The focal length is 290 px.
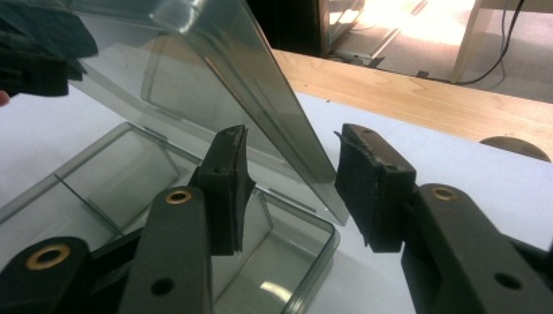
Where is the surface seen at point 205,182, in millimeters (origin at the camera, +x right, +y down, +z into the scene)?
(-18, 6, 74)

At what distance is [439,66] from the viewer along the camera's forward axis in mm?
1468

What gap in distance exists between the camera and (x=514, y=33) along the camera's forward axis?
4.760 ft

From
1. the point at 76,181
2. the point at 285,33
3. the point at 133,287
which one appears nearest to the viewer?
the point at 133,287

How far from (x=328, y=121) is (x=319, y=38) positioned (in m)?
1.300

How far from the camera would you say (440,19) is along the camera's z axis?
178.9 cm

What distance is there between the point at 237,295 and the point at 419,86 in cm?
27.3

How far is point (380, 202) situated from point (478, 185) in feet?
0.527

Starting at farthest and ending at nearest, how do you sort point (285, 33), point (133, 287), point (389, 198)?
point (285, 33) > point (389, 198) > point (133, 287)

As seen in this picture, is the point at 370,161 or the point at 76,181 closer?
the point at 370,161

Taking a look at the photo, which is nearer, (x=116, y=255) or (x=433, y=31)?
(x=116, y=255)

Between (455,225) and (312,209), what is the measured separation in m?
0.100

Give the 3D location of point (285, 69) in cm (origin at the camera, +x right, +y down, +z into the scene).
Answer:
(1.2, -11.4, 38.0)

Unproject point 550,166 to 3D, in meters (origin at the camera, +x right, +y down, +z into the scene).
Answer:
(0.182, 0.006, 0.196)

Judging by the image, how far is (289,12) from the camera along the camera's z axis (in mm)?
1377

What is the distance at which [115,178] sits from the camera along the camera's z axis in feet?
0.653

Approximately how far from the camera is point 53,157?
0.295 m

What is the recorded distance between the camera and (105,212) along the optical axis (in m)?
0.198

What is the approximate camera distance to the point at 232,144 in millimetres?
88

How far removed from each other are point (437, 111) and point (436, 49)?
1.574 m

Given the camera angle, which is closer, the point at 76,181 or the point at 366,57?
the point at 76,181

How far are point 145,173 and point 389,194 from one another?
0.188 metres

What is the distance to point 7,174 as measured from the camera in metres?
0.285
